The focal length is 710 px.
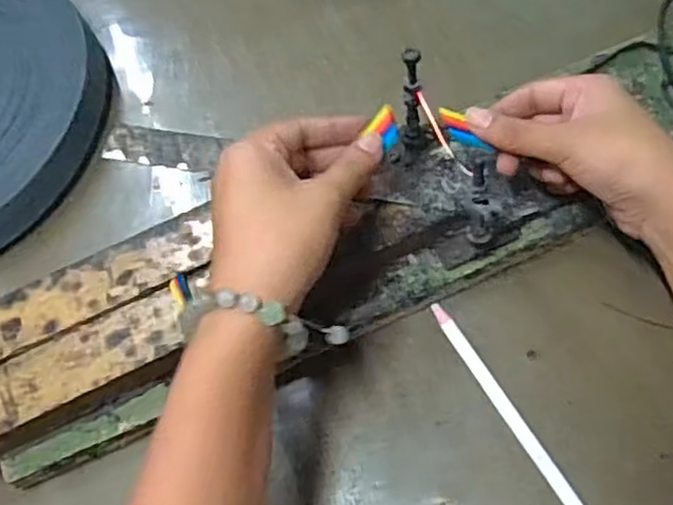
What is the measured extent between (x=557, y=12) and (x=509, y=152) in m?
0.210

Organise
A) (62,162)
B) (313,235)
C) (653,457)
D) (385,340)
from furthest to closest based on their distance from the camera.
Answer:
(62,162) → (385,340) → (653,457) → (313,235)

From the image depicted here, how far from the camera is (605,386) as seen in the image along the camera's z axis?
0.384 meters

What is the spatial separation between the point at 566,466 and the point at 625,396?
5.6cm

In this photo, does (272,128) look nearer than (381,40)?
Yes

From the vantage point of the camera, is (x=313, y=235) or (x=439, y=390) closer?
(x=313, y=235)

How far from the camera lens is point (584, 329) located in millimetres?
402

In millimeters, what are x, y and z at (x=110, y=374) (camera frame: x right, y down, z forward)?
(-114, 63, 382)

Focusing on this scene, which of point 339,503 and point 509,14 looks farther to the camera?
point 509,14

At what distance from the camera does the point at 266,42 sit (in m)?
0.536

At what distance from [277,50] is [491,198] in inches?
8.24

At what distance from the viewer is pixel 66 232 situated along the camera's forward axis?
48.3 cm

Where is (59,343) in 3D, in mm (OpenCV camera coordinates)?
(-143, 48, 395)

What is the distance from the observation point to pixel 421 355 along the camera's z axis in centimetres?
40.4

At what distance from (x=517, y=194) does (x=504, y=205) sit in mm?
12

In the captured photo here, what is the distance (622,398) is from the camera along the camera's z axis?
0.381m

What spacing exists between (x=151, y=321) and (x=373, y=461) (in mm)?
140

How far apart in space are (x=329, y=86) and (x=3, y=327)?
0.257 m

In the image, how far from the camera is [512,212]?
1.368ft

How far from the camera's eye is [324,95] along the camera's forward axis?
50.7 centimetres

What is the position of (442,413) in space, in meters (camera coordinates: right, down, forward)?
(0.060, 0.089, 0.387)

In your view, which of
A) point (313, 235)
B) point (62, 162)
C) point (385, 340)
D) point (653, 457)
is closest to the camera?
point (313, 235)

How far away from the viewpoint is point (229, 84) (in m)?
0.514
